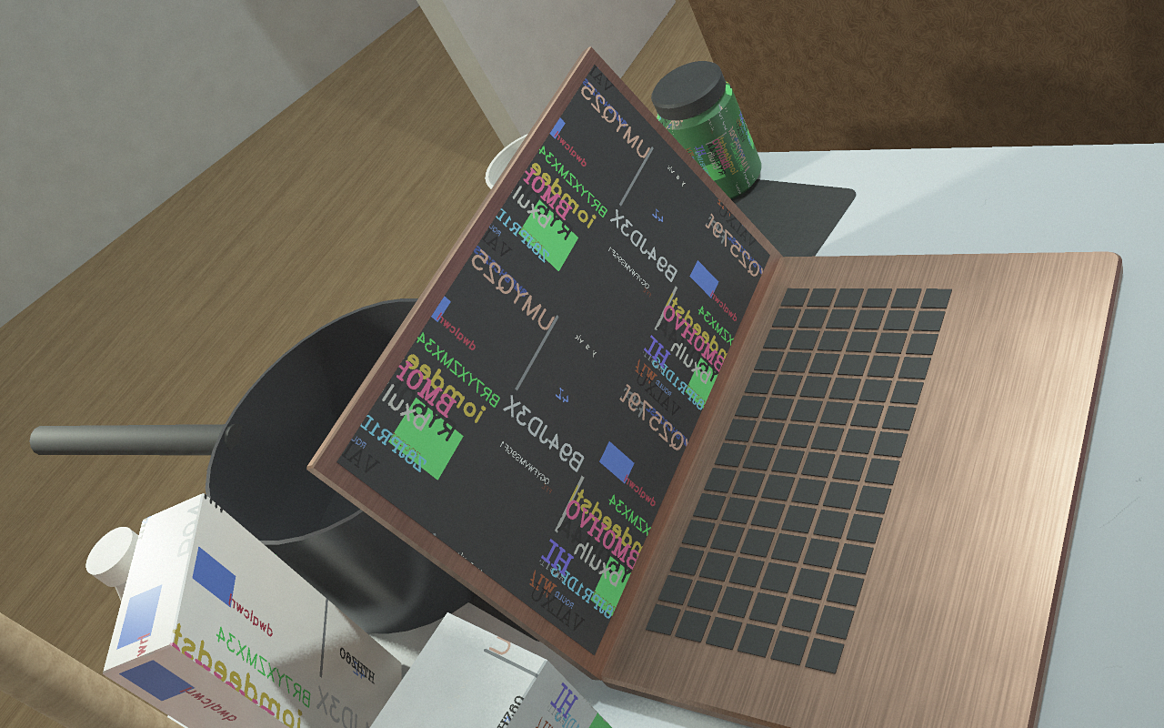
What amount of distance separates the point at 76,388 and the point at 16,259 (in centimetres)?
79.0

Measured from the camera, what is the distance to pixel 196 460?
2.443 metres

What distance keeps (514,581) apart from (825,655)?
0.164 m

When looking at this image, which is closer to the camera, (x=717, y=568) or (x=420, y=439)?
(x=420, y=439)

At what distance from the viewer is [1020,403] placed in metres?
0.563

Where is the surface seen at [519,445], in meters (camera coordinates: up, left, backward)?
(-0.045, 0.034, -0.558)

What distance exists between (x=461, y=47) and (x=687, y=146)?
171.0 centimetres

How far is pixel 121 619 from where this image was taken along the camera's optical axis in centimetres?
48.3

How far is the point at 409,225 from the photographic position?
275.7 cm

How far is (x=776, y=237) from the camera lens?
2.505ft

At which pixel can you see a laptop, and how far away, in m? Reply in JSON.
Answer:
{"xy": [737, 439], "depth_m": 0.632}

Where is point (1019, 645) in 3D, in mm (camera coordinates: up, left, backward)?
(-132, -205, -476)

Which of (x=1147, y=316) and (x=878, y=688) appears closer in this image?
(x=878, y=688)

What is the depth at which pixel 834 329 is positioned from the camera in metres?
0.659

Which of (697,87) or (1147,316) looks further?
(697,87)

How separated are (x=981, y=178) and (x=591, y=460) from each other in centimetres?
35.3

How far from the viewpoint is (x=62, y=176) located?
11.253ft

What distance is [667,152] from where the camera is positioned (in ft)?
2.216
